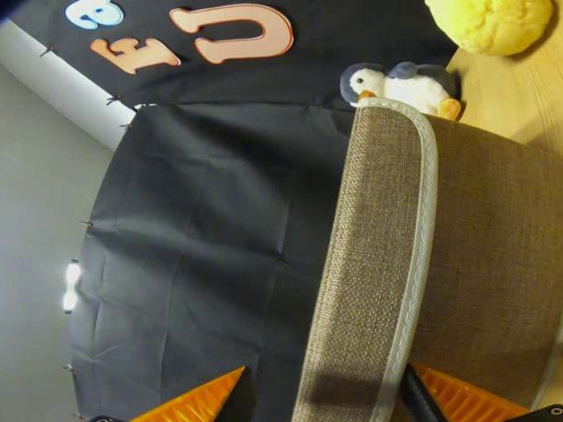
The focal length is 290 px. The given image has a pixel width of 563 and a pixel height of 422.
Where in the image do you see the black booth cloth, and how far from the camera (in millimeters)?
(194, 255), 1004 millimeters

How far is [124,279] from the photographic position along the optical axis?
1.04 m

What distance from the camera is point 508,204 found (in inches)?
5.59

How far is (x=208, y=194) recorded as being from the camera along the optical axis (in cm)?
108.6

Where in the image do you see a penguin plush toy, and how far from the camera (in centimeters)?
(400,86), 42.8 centimeters

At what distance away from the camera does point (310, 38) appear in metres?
0.68

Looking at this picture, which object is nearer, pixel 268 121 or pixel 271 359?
pixel 271 359

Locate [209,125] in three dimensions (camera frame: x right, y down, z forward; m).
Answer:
(-0.317, -0.426, 1.203)

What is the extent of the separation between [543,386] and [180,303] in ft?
3.37

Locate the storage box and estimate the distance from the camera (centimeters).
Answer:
(504, 273), 13.3 centimeters

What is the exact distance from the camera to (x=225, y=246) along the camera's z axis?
0.99 metres

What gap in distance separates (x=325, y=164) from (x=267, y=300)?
564 mm

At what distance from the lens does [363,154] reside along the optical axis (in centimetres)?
14.0

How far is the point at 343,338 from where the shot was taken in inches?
4.66

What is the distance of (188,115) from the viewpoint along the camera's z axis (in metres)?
1.25

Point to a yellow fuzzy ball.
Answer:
(486, 3)

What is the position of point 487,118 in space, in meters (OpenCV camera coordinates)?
(0.267, -0.157, 0.312)

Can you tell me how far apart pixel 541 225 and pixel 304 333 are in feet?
2.70

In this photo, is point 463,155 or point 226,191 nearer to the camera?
point 463,155

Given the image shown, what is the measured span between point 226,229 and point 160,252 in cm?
28.8

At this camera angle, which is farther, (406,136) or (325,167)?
(325,167)
